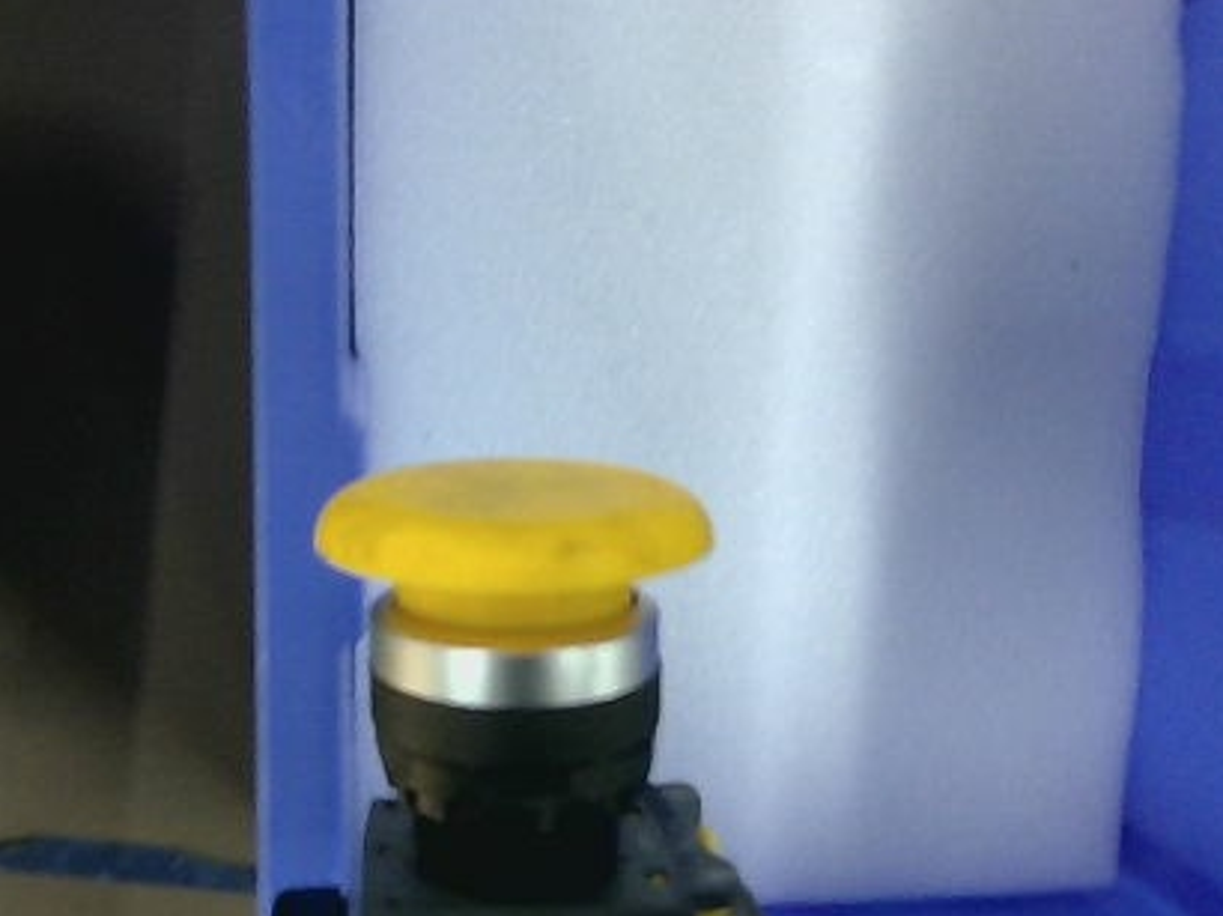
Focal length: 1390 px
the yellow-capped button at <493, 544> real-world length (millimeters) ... 40
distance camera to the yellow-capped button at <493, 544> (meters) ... 0.136
